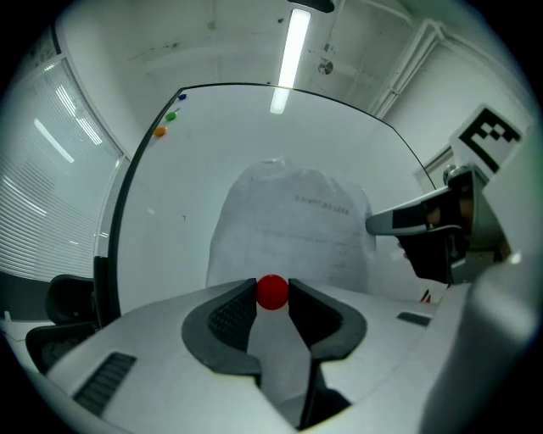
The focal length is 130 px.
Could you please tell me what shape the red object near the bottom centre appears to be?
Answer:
The red object looks round, like a ball.
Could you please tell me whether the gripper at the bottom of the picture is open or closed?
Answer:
Closed on a red object
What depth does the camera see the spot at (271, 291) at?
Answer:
9.4 cm
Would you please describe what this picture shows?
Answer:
A wide-angle view from a gripper shows a red object between its dark fingers, with a whiteboard, a pale sheet with faint writing, another robotic gripper on the right, and dark chairs on the left.
